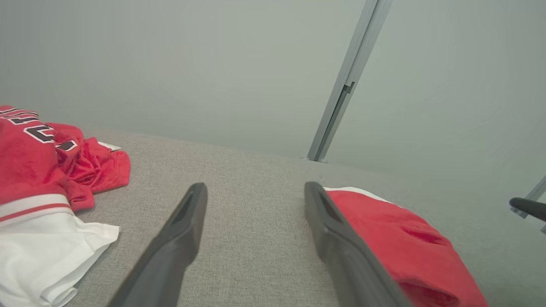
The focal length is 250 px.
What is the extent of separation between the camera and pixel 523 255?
0.383 m

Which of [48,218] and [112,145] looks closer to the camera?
[48,218]

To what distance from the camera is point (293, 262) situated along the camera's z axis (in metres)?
0.248

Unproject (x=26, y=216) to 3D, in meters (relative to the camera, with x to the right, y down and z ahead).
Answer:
(-0.202, 0.051, 0.183)

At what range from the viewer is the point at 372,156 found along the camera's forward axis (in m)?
0.888

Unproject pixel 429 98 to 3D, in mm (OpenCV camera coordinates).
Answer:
(495, -173, 810)

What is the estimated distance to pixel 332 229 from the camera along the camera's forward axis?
78 mm

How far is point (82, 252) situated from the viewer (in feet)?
0.596

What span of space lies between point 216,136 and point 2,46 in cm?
57.6

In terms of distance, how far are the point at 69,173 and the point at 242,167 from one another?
0.752 feet

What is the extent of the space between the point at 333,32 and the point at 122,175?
62.0 cm

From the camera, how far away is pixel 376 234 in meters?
0.265

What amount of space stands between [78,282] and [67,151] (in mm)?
140

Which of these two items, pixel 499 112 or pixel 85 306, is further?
pixel 499 112

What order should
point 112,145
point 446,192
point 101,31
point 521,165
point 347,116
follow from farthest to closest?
point 521,165 → point 347,116 → point 101,31 → point 446,192 → point 112,145

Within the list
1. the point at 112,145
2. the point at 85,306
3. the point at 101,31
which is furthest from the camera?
the point at 101,31

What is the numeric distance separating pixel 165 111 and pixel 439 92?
842mm

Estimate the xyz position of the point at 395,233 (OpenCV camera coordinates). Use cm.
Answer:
(13.2, 8.7, 26.5)

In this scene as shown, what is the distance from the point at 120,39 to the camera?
1.985ft

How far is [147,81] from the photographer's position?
0.658 meters

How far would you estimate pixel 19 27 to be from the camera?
21.79 inches

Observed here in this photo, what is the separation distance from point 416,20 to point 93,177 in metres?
0.828
